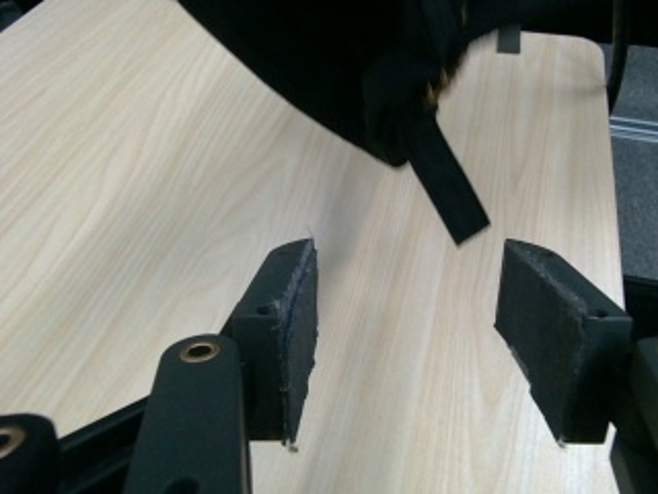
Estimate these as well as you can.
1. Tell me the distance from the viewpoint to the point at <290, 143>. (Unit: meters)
0.352 meters
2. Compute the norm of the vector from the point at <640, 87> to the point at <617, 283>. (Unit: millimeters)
1449 millimeters
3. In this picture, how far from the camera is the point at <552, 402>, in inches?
3.0 inches
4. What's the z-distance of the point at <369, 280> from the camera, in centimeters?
27.3 centimeters
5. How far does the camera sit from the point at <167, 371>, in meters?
0.067 meters
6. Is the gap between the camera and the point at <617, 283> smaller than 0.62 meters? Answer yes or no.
Yes
